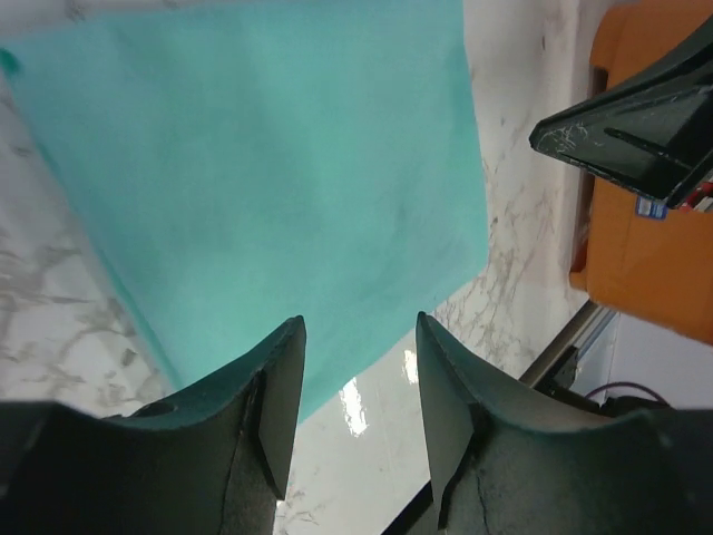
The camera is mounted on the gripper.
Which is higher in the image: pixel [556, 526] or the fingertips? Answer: The fingertips.
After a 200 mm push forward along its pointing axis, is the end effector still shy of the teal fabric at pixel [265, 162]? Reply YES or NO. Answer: NO.
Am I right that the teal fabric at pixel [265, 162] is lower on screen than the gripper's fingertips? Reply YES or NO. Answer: NO.
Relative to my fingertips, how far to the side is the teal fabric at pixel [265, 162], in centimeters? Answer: left: 4.1
